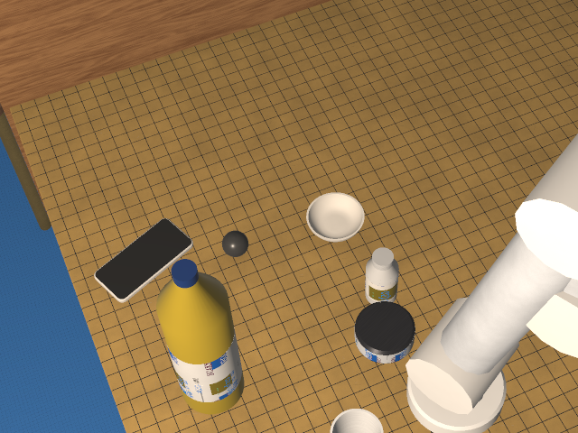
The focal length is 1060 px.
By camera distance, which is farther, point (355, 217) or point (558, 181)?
point (355, 217)

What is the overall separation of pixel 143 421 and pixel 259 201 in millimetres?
393

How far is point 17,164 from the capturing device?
236.0cm

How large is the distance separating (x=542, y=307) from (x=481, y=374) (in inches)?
9.33

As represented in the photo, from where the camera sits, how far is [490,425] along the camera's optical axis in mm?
1415

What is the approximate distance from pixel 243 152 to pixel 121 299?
319 mm

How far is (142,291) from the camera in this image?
156.8 centimetres

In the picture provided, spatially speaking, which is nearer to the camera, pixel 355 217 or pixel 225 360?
pixel 225 360

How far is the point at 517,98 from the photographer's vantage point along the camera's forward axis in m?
1.741

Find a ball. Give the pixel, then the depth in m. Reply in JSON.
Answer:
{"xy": [235, 244], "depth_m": 1.563}

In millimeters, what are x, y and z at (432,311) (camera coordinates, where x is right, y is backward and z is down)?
(207, -1526, 138)

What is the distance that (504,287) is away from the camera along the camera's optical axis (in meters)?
1.097

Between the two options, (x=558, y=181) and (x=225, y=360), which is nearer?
(x=558, y=181)

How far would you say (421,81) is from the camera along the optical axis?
5.809ft

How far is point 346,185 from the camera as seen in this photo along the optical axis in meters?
1.658

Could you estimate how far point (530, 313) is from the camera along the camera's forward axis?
3.643 ft

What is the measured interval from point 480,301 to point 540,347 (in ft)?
1.188

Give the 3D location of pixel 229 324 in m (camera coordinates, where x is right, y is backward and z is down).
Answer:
(-0.073, -1.306, 0.133)

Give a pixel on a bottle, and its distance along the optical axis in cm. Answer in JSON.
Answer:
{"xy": [381, 276], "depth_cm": 147.1}

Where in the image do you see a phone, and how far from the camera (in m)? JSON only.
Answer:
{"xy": [143, 260], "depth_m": 1.589}

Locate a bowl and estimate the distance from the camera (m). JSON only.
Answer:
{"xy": [335, 216], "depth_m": 1.621}
